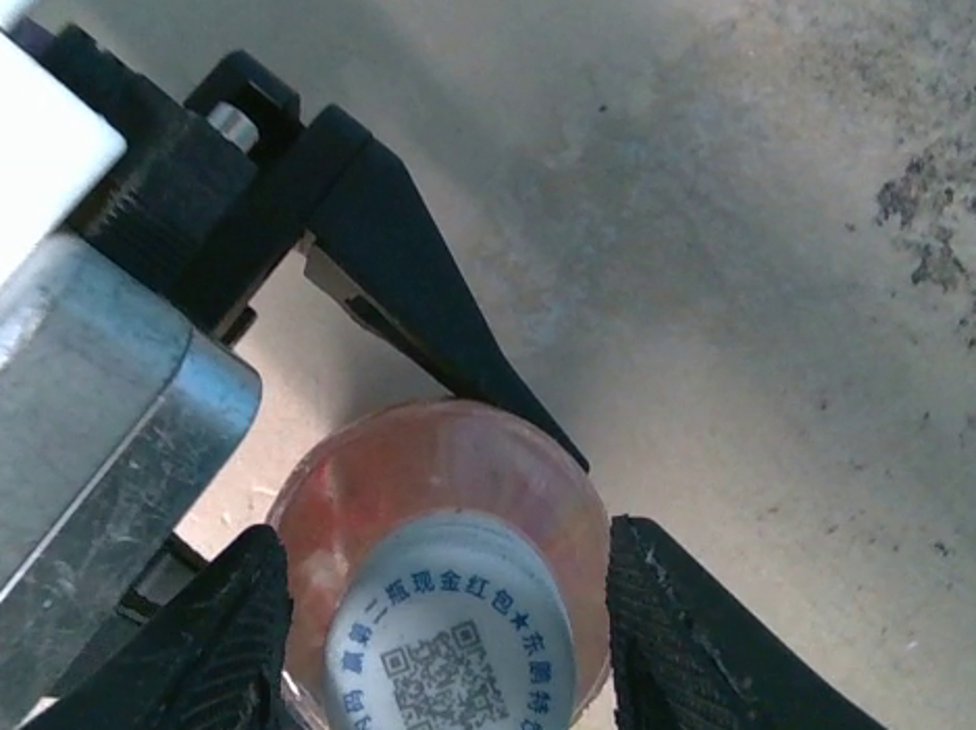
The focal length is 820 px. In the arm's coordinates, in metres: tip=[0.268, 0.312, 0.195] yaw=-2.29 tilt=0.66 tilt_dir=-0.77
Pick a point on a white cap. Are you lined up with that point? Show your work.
White cap: at (448, 643)
Where the gripper would land, going straight down: (449, 564)
Offset right in the picture ≈ -0.001 m
Offset up in the picture ≈ -0.008 m
Picture right, in the arm's axes = (cos(yaw), sin(yaw)) = (cos(-2.29), sin(-2.29)) = (-0.659, -0.752)
Picture up, in the arm's axes = (-sin(yaw), cos(yaw)) = (0.752, -0.659)
Move = offset right · picture right + offset up · picture up = -0.001 · (-0.659, -0.752) + (-0.008) · (0.752, -0.659) = (-0.005, 0.006) m
New position = tip + move = (0.268, 0.312) + (-0.005, 0.006) = (0.263, 0.318) m
Distance to move = √((-0.005)² + 0.006²) = 0.008 m
Lined up (within 0.02 m)? 0.008 < 0.02, so yes
